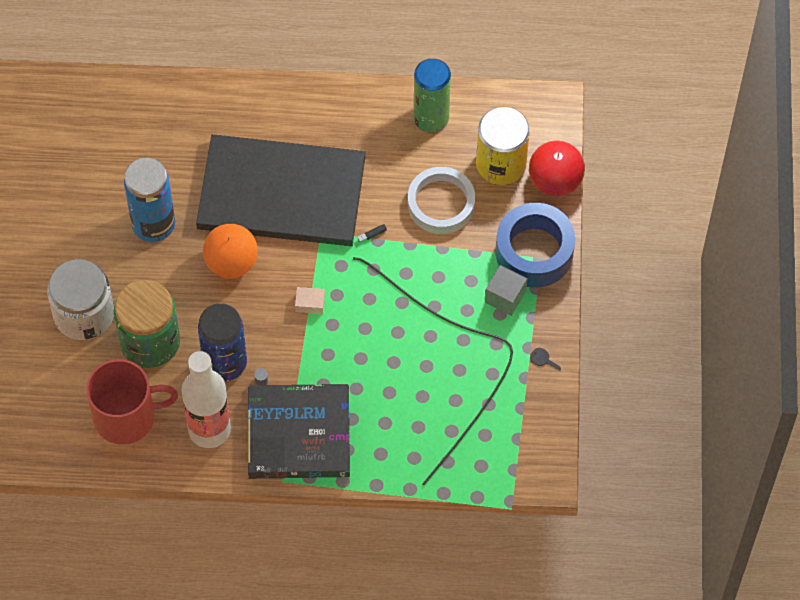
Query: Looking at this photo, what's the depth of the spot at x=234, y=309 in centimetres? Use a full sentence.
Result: In this image, the depth of the spot at x=234, y=309 is roughly 391 cm.
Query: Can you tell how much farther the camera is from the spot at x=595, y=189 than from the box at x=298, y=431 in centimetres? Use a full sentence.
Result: Relative to the box at x=298, y=431, the spot at x=595, y=189 is further back by 87 cm.
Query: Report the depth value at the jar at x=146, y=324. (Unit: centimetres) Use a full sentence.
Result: The jar at x=146, y=324 lies at roughly 392 cm from the camera.
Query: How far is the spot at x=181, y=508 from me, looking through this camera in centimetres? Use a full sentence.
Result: In camera coordinates, the spot at x=181, y=508 has a depth of 458 cm.
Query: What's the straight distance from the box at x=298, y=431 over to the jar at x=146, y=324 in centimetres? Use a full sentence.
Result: Measured point to point, the box at x=298, y=431 and the jar at x=146, y=324 are 26 cm apart.
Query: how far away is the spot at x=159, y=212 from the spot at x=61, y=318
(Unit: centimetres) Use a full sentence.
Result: The vector from the spot at x=61, y=318 to the spot at x=159, y=212 has a length of 21 cm.
